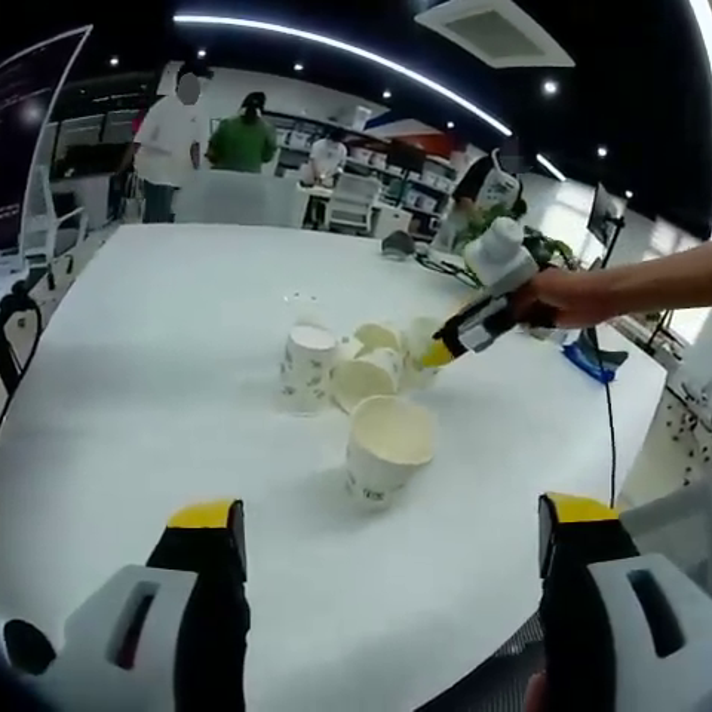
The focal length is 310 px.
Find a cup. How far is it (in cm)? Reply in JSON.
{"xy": [392, 430], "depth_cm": 25.5}
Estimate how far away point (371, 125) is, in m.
3.987
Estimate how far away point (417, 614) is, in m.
0.190
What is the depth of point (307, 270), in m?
0.733
